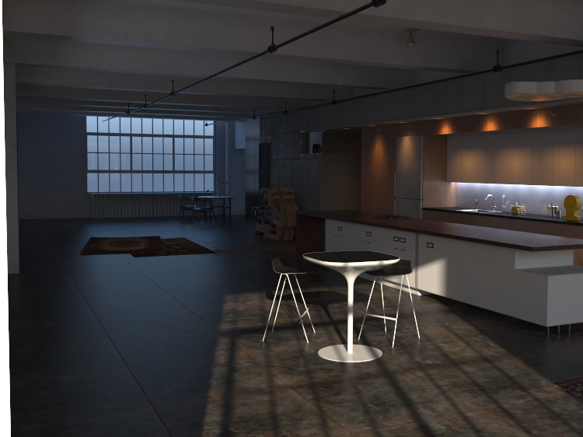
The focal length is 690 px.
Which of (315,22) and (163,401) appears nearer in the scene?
(163,401)

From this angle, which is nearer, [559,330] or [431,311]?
[559,330]

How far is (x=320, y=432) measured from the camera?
15.3ft

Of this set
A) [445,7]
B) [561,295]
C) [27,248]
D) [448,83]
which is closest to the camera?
[561,295]

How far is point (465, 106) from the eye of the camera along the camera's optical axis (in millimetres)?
11080

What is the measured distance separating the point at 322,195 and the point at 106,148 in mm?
11417

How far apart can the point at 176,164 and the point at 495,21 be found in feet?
62.6

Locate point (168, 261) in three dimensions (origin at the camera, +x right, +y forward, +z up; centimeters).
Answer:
(-233, 1329, -82)

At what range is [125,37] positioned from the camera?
368 inches

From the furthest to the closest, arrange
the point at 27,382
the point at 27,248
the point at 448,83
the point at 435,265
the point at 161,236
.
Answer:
the point at 161,236, the point at 27,248, the point at 448,83, the point at 435,265, the point at 27,382

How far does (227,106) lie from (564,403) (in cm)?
1493

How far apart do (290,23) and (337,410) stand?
6.68 m

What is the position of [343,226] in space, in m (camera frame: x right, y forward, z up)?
(0.89, 11.72, -0.14)

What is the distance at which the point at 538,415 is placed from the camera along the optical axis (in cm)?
491

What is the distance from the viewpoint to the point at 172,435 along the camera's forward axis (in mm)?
4672

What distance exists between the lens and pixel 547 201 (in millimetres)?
11123

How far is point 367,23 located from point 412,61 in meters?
1.18

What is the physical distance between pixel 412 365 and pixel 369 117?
8601 mm

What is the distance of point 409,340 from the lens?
711 centimetres

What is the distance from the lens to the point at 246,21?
9950mm

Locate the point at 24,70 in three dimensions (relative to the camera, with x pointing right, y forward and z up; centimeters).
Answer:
(-537, 1427, 299)

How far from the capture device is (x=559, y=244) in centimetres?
746
